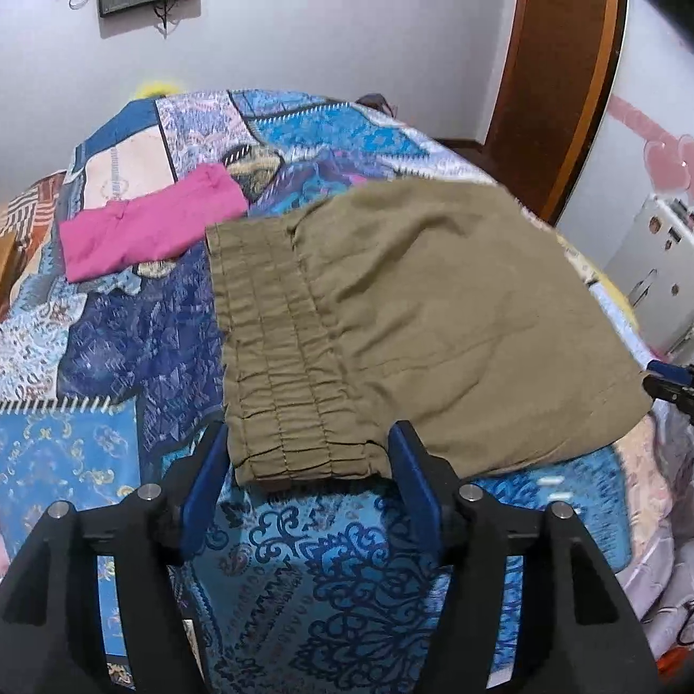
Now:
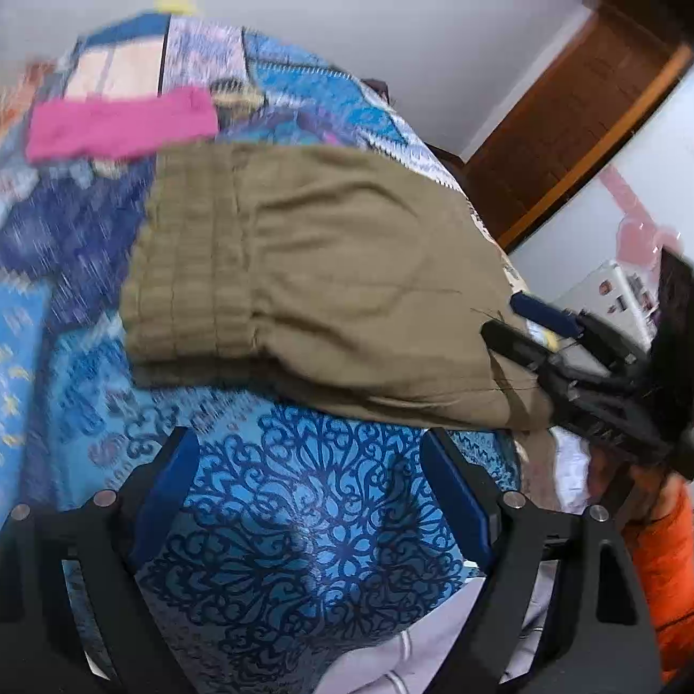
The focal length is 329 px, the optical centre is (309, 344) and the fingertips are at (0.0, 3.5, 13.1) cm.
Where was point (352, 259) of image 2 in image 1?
[439, 320]
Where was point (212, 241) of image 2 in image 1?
[298, 348]
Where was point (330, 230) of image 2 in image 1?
[411, 291]
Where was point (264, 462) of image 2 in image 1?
[387, 541]
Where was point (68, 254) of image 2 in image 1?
[143, 370]
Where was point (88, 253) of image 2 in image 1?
[163, 366]
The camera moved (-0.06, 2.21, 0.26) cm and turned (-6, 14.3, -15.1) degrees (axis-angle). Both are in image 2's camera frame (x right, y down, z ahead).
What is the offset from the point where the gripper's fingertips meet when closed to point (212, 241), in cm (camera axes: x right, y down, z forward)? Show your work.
In image 1: (298, 348)
Lens distortion: too large to triangulate
Depth ≈ 14.0 cm
Right of the camera ≈ -4.4 cm
Down from the camera ≈ -4.7 cm
Offset = (right, down, depth) − fingertips = (-4.4, -4.7, 14.0) − (0.0, 3.5, 13.1) = (-4.4, -8.2, 0.9) cm
Would closing now pinch that exact spot? no
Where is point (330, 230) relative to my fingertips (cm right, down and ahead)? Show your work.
In image 1: (411, 291)
Lens distortion: too large to triangulate
Depth ≈ 16.8 cm
Right of the camera ≈ 1.2 cm
Down from the camera ≈ -6.1 cm
Offset = (right, down, depth) − fingertips = (1.2, -6.1, 16.8) − (0.0, 3.5, 13.1) = (1.2, -9.6, 3.7) cm
Would closing now pinch that exact spot? no
